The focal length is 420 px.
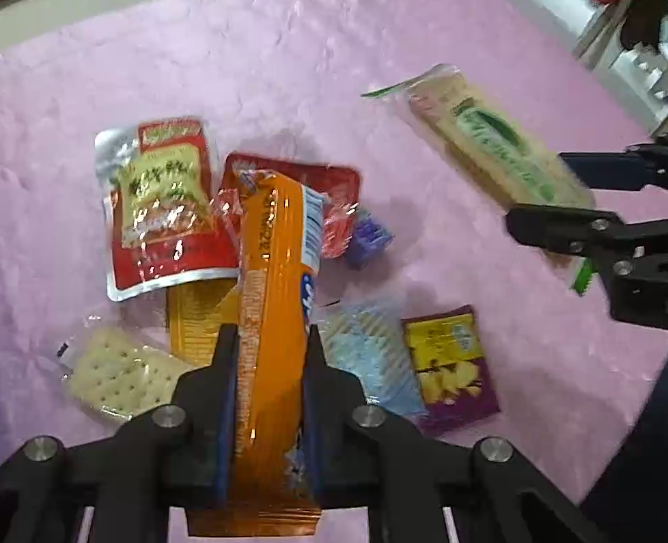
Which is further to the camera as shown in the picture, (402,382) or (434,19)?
(434,19)

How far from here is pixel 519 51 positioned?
1.485 feet

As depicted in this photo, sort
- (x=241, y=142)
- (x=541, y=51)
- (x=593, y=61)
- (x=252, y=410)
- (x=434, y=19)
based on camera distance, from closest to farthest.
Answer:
(x=252, y=410) < (x=241, y=142) < (x=434, y=19) < (x=541, y=51) < (x=593, y=61)

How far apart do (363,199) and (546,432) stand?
211mm

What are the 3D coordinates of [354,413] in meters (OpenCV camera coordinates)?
(0.005, 0.029, 0.082)

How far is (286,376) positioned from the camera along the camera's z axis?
0.311 feet

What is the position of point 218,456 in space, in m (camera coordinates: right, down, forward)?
(-0.020, 0.035, 0.071)

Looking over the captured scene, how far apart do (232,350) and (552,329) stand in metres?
0.266

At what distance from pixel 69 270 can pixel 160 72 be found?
0.186 m

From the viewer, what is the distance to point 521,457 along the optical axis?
0.070 m

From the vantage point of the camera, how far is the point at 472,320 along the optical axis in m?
0.260

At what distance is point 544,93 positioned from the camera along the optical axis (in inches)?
16.61

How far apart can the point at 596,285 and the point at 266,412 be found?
0.333 meters

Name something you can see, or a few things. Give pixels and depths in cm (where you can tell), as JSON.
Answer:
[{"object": "long orange snack pack", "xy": [274, 314], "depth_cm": 9.8}, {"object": "clear cracker pack", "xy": [123, 376]}, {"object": "red pouch", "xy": [157, 205], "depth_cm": 22.6}, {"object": "counter", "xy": [328, 54], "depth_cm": 34.8}, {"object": "purple chip bag", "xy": [451, 362], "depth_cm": 24.1}]

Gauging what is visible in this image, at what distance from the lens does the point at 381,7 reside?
41.0cm

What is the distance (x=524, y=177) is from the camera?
0.522 feet

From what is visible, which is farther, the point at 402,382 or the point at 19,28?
the point at 19,28

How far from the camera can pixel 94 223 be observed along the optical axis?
0.229 meters
